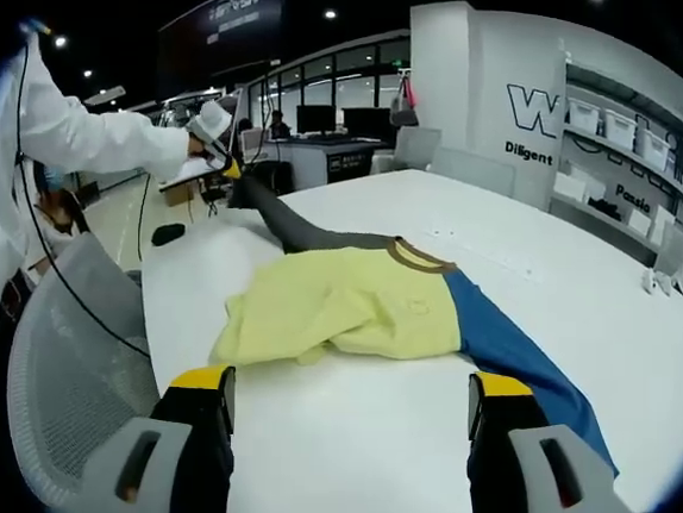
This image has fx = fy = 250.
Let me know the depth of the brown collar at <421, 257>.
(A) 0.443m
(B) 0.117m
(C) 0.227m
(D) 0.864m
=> A
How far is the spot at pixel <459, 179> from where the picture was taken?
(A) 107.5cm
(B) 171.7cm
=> A
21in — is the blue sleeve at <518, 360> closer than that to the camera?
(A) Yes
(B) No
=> A
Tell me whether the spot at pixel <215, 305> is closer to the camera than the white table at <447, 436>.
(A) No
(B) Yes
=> A
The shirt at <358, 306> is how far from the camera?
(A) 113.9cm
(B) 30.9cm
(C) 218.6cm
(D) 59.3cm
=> B
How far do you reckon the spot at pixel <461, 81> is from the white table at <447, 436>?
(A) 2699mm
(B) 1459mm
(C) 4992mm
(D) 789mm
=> A
